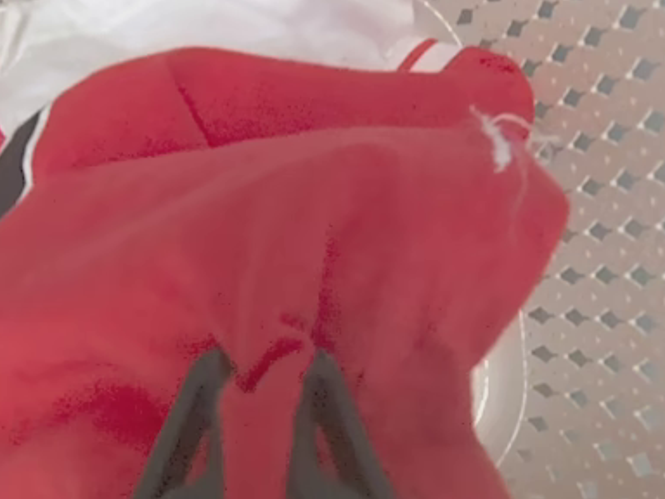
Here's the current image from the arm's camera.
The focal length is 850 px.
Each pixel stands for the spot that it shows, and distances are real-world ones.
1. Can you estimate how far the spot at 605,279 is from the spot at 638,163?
3.5 cm
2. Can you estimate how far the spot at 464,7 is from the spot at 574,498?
15.0 cm
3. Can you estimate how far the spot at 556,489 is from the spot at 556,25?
13.7 cm
